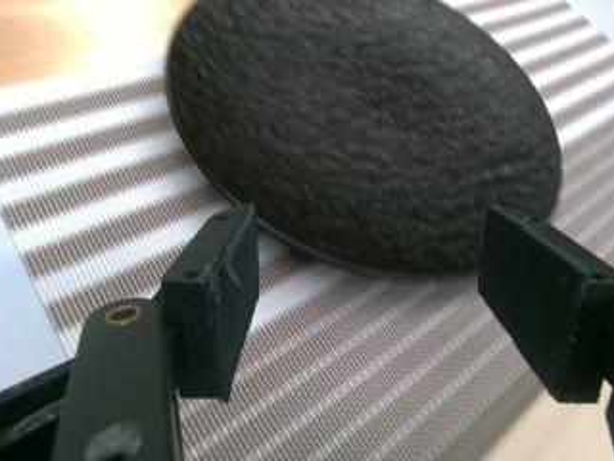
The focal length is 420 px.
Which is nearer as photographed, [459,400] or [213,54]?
[459,400]

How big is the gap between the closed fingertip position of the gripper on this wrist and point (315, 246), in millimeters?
51

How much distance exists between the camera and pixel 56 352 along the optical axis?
14.6 centimetres

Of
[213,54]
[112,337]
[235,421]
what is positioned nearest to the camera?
[112,337]

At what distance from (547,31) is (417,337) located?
0.30 metres

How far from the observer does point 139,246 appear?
170mm

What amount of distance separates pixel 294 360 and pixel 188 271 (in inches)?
4.00

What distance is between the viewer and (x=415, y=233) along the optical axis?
184mm

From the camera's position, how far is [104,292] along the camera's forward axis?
0.16 metres

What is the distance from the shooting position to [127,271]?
164 millimetres

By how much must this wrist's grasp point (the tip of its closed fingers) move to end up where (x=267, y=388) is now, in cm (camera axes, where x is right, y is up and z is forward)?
(-3.0, -5.7, 4.4)

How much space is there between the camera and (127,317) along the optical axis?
0.228 feet

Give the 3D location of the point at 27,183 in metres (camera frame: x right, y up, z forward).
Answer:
(-0.112, 0.019, 0.172)

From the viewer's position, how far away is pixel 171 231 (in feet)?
0.58

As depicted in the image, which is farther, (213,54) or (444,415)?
(213,54)

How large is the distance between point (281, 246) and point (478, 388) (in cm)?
10.4

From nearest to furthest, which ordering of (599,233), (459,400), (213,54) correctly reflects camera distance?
(459,400) → (213,54) → (599,233)

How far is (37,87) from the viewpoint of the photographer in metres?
0.20

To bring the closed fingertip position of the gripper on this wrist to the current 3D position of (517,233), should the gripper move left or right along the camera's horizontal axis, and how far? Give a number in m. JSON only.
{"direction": "right", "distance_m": 0.029}

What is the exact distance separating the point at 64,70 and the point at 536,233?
0.25 m

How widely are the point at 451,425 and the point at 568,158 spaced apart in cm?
19.2

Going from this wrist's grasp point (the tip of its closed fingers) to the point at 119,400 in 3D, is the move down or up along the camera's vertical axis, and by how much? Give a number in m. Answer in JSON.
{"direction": "down", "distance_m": 0.019}

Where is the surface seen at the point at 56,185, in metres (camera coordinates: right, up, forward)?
(-0.102, 0.018, 0.175)

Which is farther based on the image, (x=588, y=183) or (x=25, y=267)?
(x=588, y=183)

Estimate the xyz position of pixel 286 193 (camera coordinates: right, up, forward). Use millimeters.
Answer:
(-8, 16, 178)

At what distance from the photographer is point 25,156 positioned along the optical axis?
0.18 metres
